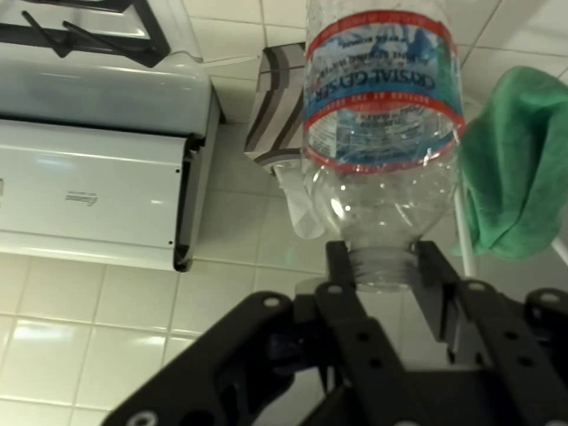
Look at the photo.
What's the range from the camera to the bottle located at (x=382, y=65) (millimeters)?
152 mm
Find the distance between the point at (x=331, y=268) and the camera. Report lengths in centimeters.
14.4 cm
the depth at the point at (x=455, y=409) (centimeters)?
8.2 cm
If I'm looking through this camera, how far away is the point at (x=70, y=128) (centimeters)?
56.2 cm
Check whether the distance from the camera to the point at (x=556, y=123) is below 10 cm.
nope
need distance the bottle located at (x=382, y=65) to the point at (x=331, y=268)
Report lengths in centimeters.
7.4 cm
